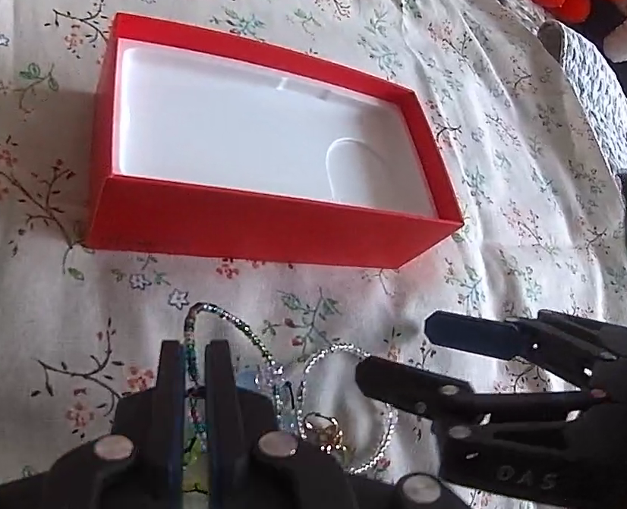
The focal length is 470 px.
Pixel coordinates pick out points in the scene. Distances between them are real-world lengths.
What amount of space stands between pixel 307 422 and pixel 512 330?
0.366ft

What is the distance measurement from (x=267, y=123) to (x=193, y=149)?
0.047 metres

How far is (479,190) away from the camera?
364mm

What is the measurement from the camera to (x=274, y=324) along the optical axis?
8.47 inches

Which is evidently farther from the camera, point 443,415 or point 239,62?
point 239,62

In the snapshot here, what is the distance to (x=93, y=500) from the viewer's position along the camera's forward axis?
0.060 m

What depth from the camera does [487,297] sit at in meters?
0.314

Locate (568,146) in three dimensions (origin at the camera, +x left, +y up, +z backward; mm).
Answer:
(-301, 116, -470)

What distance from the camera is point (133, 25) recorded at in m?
0.182

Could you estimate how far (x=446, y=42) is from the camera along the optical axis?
1.432ft

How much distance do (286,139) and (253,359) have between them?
0.346 ft

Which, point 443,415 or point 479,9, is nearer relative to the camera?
point 443,415

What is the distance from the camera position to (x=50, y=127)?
0.193 m

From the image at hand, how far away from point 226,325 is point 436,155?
0.148m

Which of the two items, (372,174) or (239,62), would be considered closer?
(239,62)

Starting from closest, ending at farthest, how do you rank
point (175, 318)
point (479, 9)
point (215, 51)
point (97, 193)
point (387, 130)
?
1. point (97, 193)
2. point (175, 318)
3. point (215, 51)
4. point (387, 130)
5. point (479, 9)

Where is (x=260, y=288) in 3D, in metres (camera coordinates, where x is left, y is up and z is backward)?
(0.025, -0.016, -0.221)

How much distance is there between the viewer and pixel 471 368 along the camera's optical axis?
0.276m

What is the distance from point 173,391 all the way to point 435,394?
11.3 cm

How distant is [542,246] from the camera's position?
386mm

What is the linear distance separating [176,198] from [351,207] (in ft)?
0.241

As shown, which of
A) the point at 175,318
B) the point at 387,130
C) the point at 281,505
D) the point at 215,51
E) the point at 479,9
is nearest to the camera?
the point at 281,505

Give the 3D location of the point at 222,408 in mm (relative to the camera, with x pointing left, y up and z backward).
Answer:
(17, -31, -90)
